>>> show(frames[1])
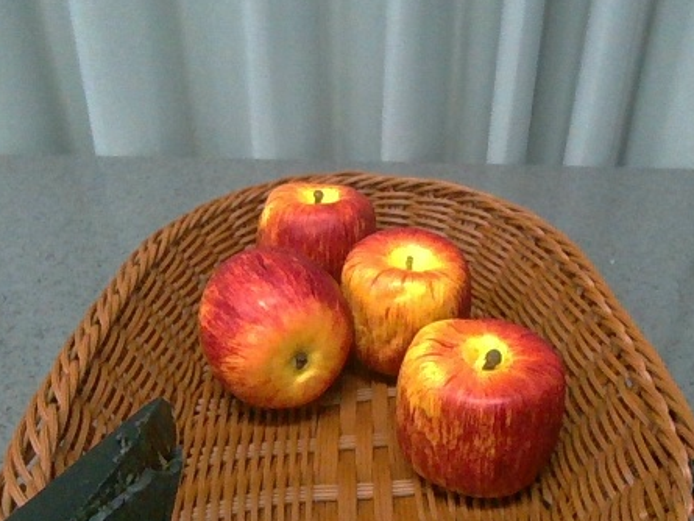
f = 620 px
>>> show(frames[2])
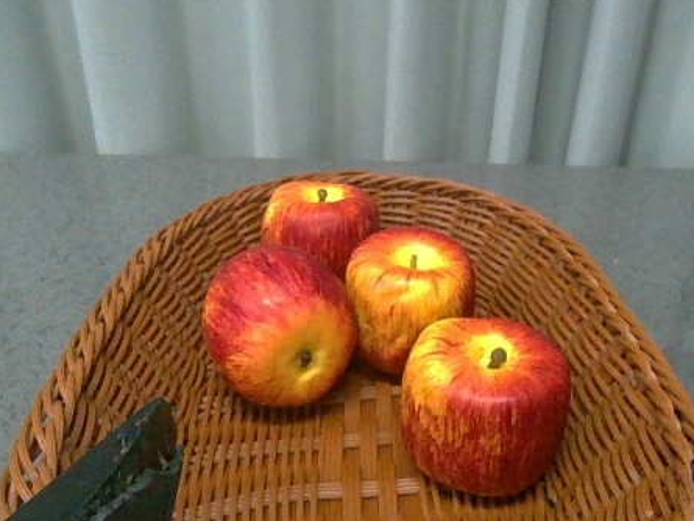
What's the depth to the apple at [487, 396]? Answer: 9.1in.
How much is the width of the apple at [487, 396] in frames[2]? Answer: 2.6in.
